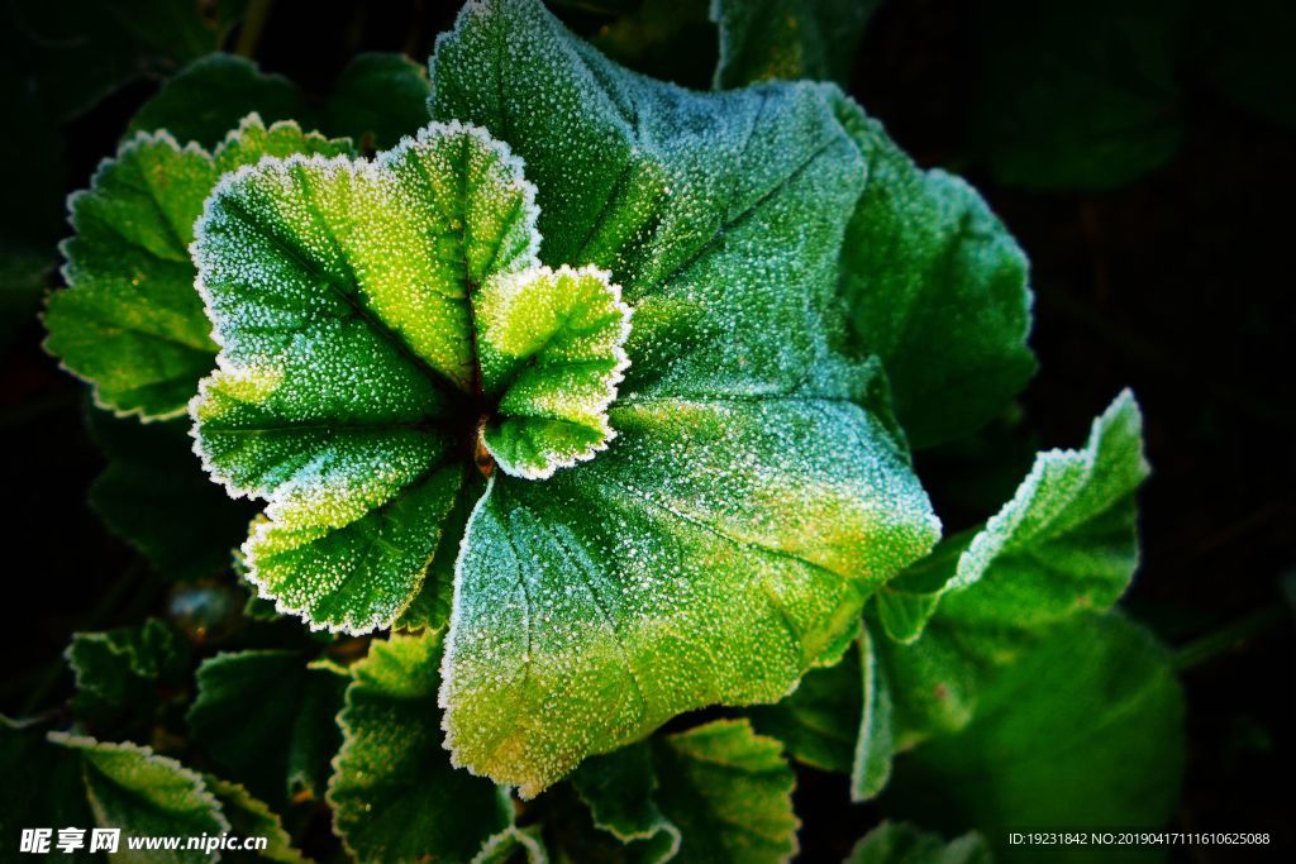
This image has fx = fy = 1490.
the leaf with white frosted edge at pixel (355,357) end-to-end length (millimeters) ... 39
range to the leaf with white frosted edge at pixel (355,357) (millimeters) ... 124
